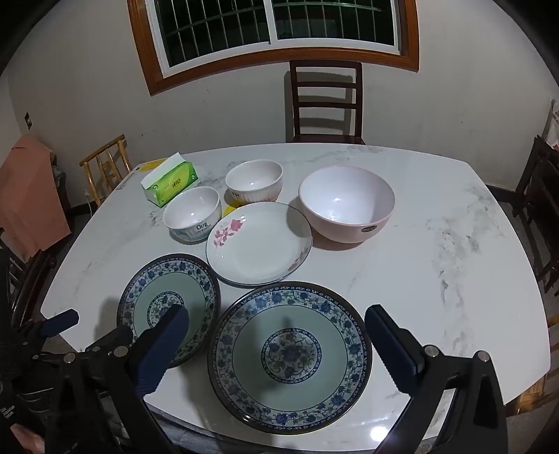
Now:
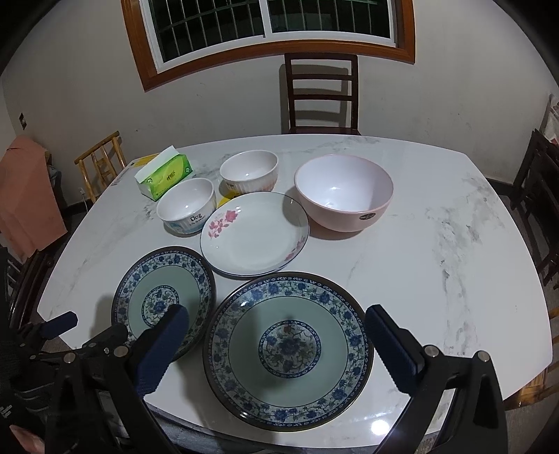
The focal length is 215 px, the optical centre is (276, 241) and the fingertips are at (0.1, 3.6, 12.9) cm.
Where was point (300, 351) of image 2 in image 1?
[301, 358]
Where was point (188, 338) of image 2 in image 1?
[193, 344]
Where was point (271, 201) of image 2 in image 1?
[275, 211]
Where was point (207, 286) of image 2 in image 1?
[212, 294]
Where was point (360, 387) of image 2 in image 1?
[358, 393]
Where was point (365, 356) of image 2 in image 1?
[363, 363]
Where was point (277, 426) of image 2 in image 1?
[277, 429]
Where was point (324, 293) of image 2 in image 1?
[326, 302]
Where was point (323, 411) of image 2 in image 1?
[322, 416]
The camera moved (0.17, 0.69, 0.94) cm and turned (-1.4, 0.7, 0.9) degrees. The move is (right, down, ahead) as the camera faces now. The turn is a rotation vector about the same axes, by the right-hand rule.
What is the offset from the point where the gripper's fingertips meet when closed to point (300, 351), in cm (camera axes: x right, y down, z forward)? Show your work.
Match in image 1: (301, 358)
Lens distortion: too large to triangulate
Depth by eye ≈ 22.4 cm
Right of the camera ≈ 2.8 cm
Down from the camera ≈ 12.6 cm
Offset = (right, down, depth) - fingertips = (2.8, 12.6, 22.4) - (0.1, 3.6, 12.9) = (2.7, 9.0, 9.5) cm
If I closed now, would that point be between the fingertips? no
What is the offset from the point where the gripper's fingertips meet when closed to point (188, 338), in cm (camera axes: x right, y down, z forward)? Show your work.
Match in image 1: (193, 344)
Lens distortion: too large to triangulate
Depth by eye ≈ 23.8 cm
Right of the camera ≈ -11.2 cm
Down from the camera ≈ 12.3 cm
Offset = (right, down, depth) - fingertips = (-11.2, 12.3, 23.8) - (0.1, 3.6, 12.9) = (-11.3, 8.7, 10.9) cm
If I closed now, would that point be between the fingertips? no
